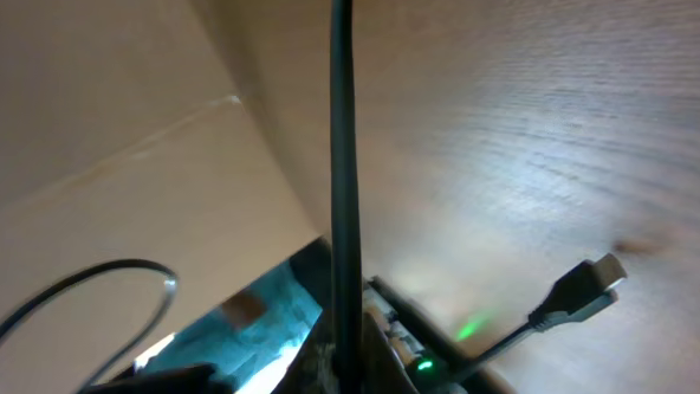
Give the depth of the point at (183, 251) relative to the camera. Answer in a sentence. The point at (183, 251) lies at roughly 87.7cm from the camera.
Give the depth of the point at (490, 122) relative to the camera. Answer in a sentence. The point at (490, 122) lies at roughly 19.8cm from the camera.
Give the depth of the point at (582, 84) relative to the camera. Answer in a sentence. The point at (582, 84) lies at roughly 14.2cm from the camera.
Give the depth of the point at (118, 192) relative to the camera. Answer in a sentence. The point at (118, 192) lies at roughly 79.2cm from the camera.
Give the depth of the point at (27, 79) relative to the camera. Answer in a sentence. The point at (27, 79) lies at roughly 68.3cm from the camera.
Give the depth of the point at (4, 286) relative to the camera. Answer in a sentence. The point at (4, 286) lies at roughly 75.0cm from the camera.
